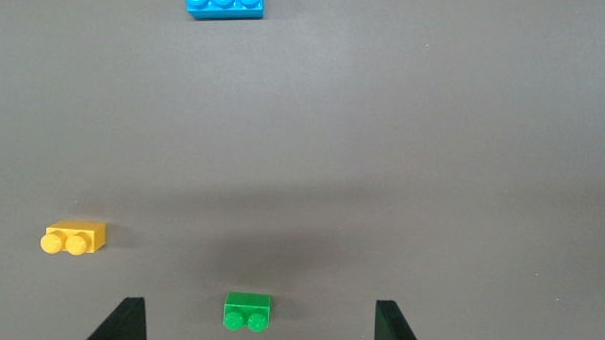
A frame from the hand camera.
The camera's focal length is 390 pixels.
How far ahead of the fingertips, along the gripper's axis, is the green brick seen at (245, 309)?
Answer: 35.2 centimeters
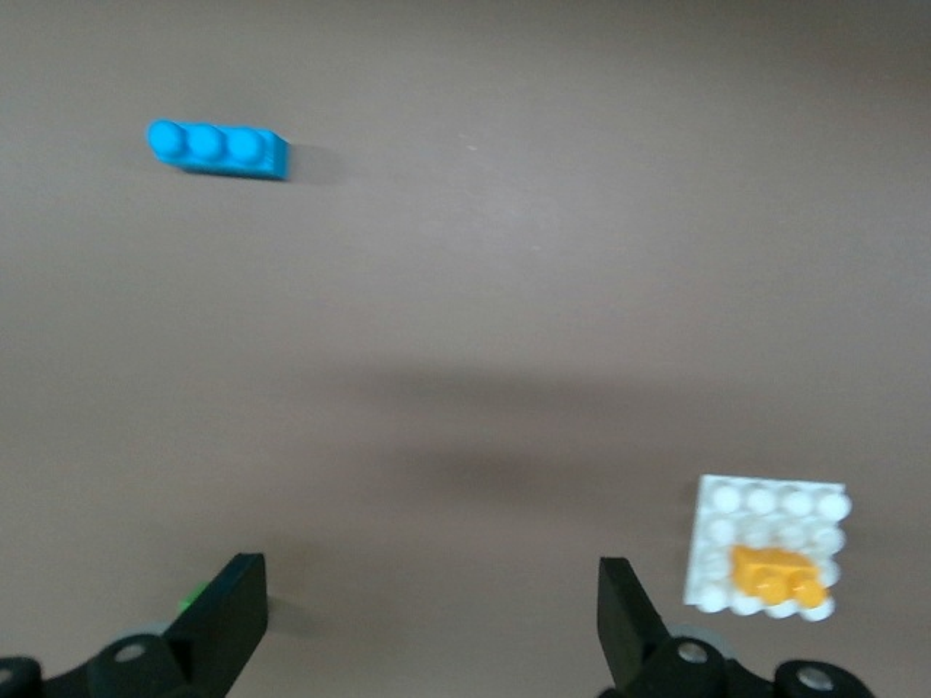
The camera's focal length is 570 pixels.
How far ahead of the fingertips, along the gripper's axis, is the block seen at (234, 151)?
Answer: 29.0 centimeters
